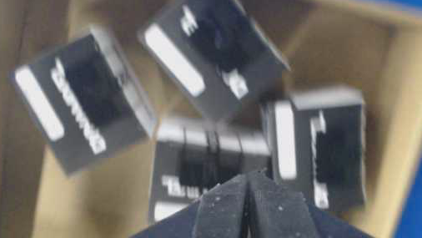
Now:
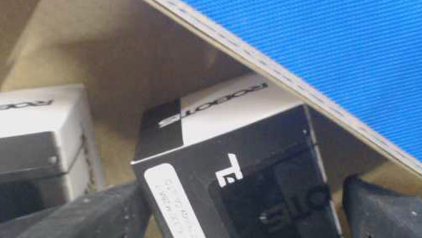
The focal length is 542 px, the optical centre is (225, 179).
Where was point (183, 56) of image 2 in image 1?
out of view
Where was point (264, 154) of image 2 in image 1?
[205, 7]
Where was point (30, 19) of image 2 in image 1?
out of view
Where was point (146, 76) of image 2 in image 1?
[143, 9]
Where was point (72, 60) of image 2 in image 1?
[99, 14]
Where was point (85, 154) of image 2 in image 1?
[119, 56]
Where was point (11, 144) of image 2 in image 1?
[74, 43]
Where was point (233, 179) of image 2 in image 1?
[194, 27]
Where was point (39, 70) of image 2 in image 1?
[84, 26]
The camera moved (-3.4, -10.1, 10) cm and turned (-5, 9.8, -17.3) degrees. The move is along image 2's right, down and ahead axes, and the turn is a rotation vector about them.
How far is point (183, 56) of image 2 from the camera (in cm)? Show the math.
Same point in image 1: out of view, so can't triangulate
Depth ≈ 17.9 cm
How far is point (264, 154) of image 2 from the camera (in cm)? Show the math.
Same point in image 1: (205, 7)
Lens distortion: small
Without the rotation = (205, 7) rotated by (5, -9.8, 17.3) degrees = (172, -61)
Disparity in y = -61 − 154 = -215 px
Pixels from centre = -61 − 179 = -240 px
Depth = (focal length × move down − pixels from centre × move ahead) ÷ disparity = (542 × (-10.1) − (-240) × 10) ÷ (-215) = (-5474.2 − (-2400)) ÷ (-215) = -3074.2 ÷ (-215) = 14.3 cm
